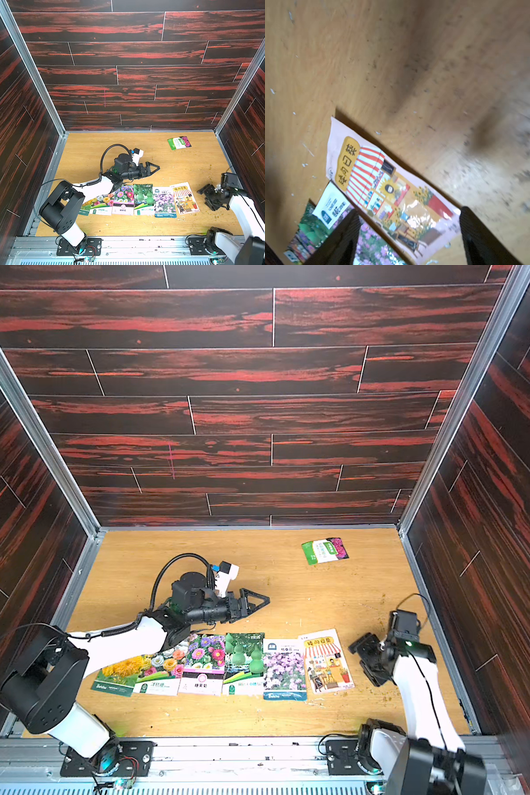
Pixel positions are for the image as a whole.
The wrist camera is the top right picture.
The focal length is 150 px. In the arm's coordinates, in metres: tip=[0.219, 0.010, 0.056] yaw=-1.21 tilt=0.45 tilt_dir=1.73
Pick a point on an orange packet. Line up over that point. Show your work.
Orange packet: at (391, 190)
Spot straight below the gripper: (430, 169)
Offset right in the image ≈ -0.045 m
Offset up in the image ≈ -0.040 m
Image right, in the arm's axes = (cos(yaw), sin(yaw)) = (cos(-1.21), sin(-1.21)) = (0.353, -0.936)
Image up, in the arm's axes = (-sin(yaw), cos(yaw)) = (0.936, 0.353)
Move = offset right × image right + offset up × image up = -0.045 × (0.353, -0.936) + (-0.040) × (0.936, 0.353) = (-0.053, 0.028) m
Target = tip + move = (0.219, 0.010) + (-0.053, 0.028) = (0.166, 0.038) m
Length of the move = √((-0.053)² + 0.028²) = 0.060 m
Lined up already (within 0.02 m)? 0.060 ≥ 0.02, so no
